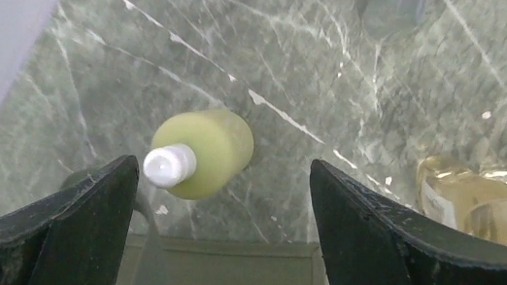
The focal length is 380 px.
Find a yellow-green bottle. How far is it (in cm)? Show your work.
Pixel: (201, 148)
Edges: (167, 120), (228, 181)
Size in pixels = √((228 - 167)² + (181 - 120)²) = 86 px
Real size ≈ 7.5 cm
Depth = focal length × real size / size in pixels = 380 × 7.5 / 86 = 33.1 cm
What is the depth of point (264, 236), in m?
0.433
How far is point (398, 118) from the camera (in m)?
0.390
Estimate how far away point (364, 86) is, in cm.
39.7
